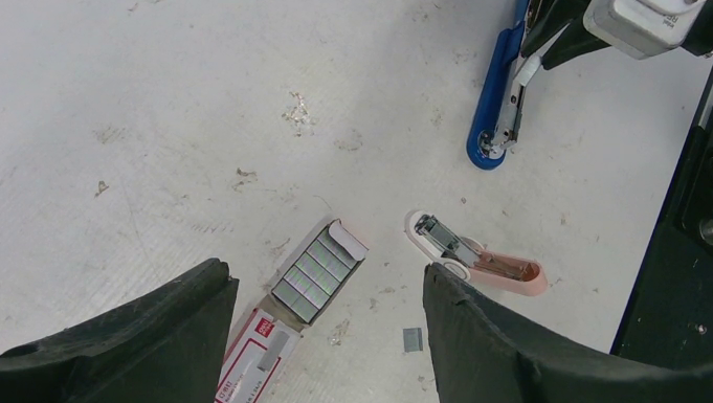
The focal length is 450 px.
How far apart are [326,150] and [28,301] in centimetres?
22.6

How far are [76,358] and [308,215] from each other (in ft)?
0.916

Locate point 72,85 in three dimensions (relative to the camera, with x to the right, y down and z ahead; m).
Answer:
(-0.197, -0.081, 0.309)

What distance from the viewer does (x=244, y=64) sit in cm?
35.8

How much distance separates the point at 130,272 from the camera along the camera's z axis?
291 millimetres

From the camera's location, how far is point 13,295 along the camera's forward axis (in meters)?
0.265

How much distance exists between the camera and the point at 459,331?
4.00 inches

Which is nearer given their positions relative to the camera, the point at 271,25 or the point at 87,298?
the point at 87,298

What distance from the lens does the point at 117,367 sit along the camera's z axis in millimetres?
73

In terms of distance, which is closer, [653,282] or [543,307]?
[543,307]

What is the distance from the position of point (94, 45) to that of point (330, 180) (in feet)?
0.645

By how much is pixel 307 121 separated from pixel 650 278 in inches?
14.51

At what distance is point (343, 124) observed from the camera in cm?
37.6

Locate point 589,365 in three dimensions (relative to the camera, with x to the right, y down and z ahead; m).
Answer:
(0.034, 0.024, 0.066)

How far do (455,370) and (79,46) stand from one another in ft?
1.117

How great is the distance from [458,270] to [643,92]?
1.107 feet

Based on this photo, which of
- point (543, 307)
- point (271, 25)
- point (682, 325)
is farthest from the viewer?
point (682, 325)

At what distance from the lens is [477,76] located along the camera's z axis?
439 mm

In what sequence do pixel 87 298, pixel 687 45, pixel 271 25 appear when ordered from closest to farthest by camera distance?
pixel 687 45 < pixel 87 298 < pixel 271 25

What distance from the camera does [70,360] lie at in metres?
0.064

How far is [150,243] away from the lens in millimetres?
301

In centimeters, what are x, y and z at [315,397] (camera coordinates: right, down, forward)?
(-2.9, 13.8, 31.2)

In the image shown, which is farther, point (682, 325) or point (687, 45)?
point (682, 325)
